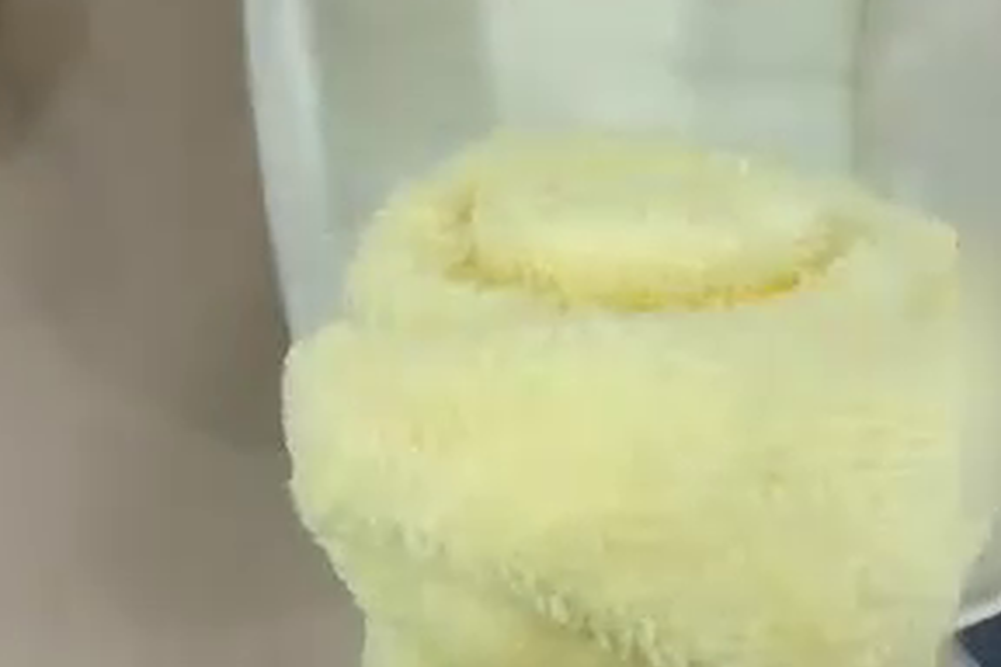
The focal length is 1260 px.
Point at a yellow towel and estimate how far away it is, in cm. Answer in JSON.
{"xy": [637, 418], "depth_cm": 10.7}
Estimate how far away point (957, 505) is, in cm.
11.2
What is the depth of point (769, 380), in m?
0.11
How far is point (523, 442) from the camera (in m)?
0.11
